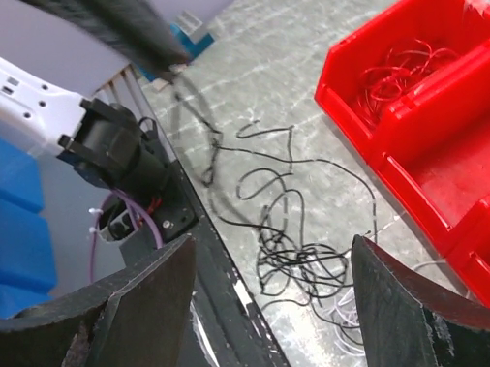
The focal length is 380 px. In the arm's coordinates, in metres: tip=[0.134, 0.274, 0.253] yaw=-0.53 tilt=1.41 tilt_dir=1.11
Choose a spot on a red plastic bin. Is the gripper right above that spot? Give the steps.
Red plastic bin: at (437, 15)
Where the gripper would land: (387, 339)
Offset right in the image: about 0.106 m
Offset up in the image: about 0.331 m
Image right, in the arm's axes = (cos(yaw), sin(yaw)) = (cos(-0.53), sin(-0.53)) = (0.863, -0.506)
Image up, in the arm's axes = (-sin(yaw), cos(yaw)) = (0.506, 0.863)
Move = offset right * image right + offset up * image up = 0.106 * (0.863, -0.506) + 0.331 * (0.506, 0.863) = (0.259, 0.232) m
Target = tip + move = (0.134, 0.274) + (0.259, 0.232) = (0.393, 0.506) m
Distance to move = sqrt(0.259^2 + 0.232^2) = 0.348 m
Lined up (within 0.02 m)? 0.348 >= 0.02, so no
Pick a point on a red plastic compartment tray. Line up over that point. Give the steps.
Red plastic compartment tray: at (479, 150)
Where the gripper would land: (387, 339)
Offset right in the image: about 0.114 m
Offset up in the image: about 0.173 m
Image right, in the arm's axes = (cos(yaw), sin(yaw)) = (cos(-0.53), sin(-0.53)) = (0.863, -0.506)
Image up, in the arm's axes = (-sin(yaw), cos(yaw)) = (0.506, 0.863)
Move = offset right * image right + offset up * image up = 0.114 * (0.863, -0.506) + 0.173 * (0.506, 0.863) = (0.186, 0.092) m
Target = tip + move = (0.134, 0.274) + (0.186, 0.092) = (0.320, 0.366) m
Distance to move = sqrt(0.186^2 + 0.092^2) = 0.208 m
Already lined up (within 0.02 m)? 0.208 >= 0.02, so no
